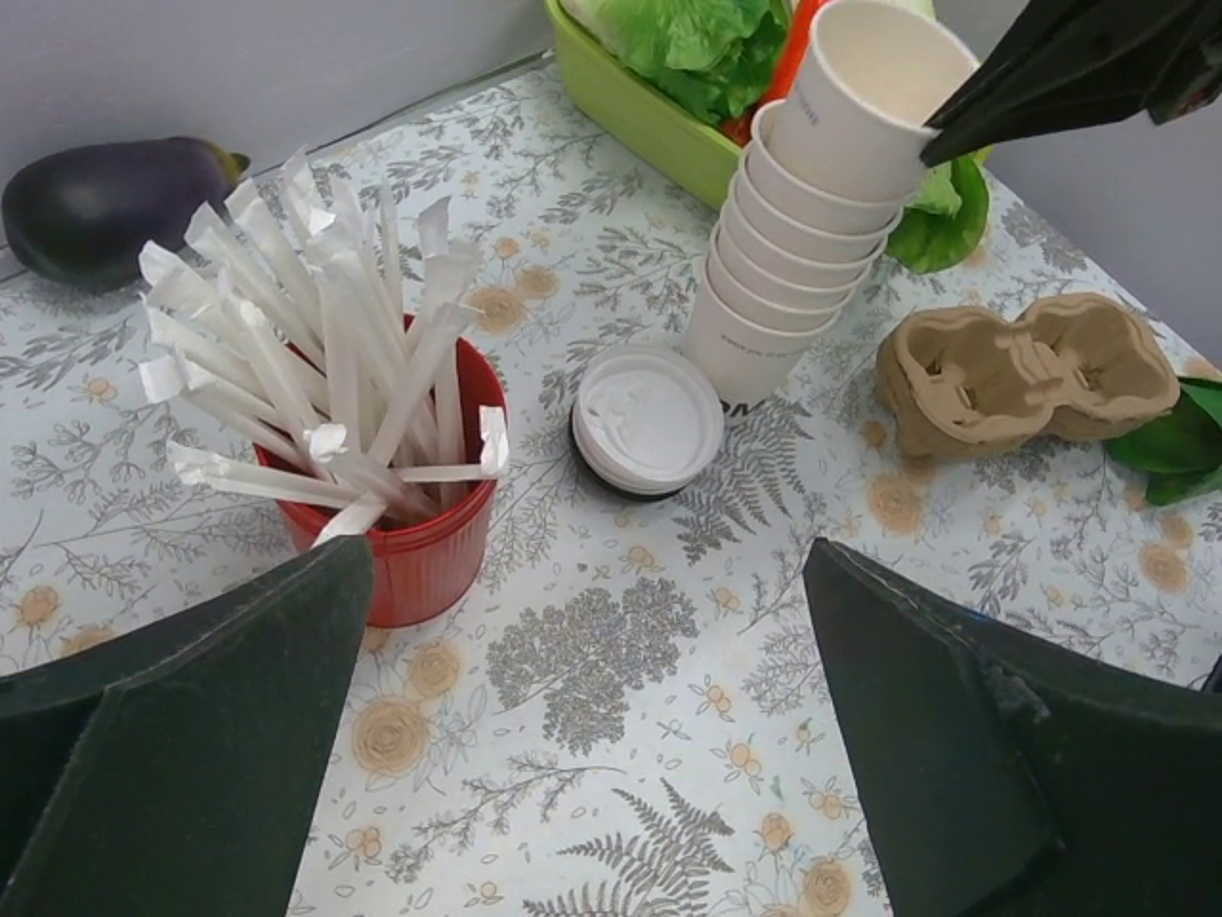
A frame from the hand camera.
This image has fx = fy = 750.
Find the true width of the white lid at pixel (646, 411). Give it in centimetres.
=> About 9.3 centimetres.
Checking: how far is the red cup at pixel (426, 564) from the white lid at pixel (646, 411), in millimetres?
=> About 189 millimetres.
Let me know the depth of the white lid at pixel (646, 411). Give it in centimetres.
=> About 47.0 centimetres.
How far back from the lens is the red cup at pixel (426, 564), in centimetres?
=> About 33.6 centimetres.
